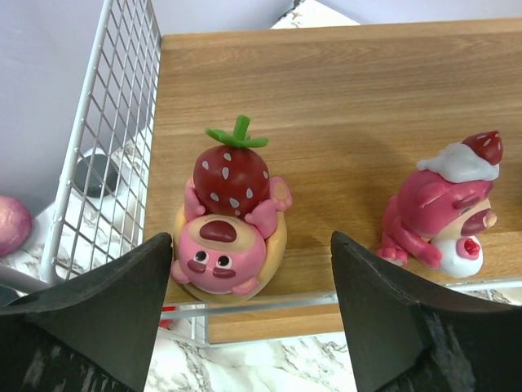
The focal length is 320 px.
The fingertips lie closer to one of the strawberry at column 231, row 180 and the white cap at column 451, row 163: the strawberry.
